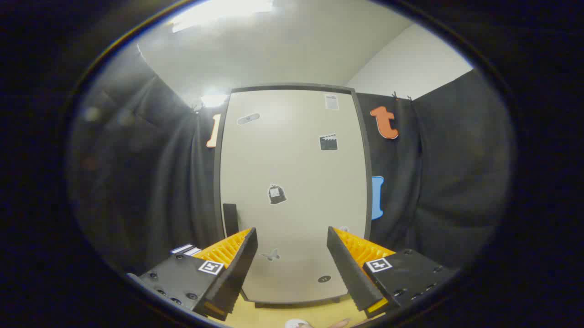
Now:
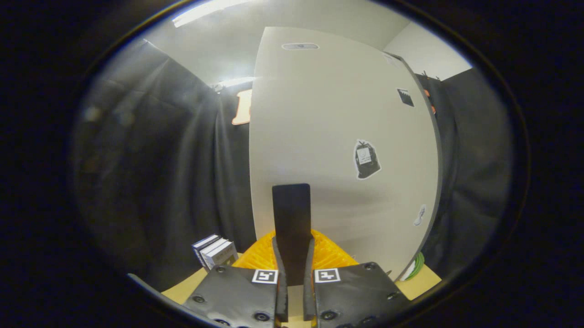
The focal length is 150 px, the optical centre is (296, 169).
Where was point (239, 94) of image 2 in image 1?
[215, 116]
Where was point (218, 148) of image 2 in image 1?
[193, 166]
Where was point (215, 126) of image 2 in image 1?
[191, 144]
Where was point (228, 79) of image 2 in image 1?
[207, 100]
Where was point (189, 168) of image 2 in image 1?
[168, 184]
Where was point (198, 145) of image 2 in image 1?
[176, 163]
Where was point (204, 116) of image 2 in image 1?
[183, 134]
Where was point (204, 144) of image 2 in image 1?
[181, 162]
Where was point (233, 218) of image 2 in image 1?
[205, 231]
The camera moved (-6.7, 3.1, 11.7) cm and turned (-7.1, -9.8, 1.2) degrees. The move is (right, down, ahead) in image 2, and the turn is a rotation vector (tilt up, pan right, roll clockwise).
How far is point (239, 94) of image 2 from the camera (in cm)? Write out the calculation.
Same point in image 1: (215, 116)
Lens distortion: too large to triangulate
Depth by eye ~ 90.0 cm
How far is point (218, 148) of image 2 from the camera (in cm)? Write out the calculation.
Same point in image 1: (193, 166)
Lens distortion: too large to triangulate
Depth by eye ~ 83.5 cm
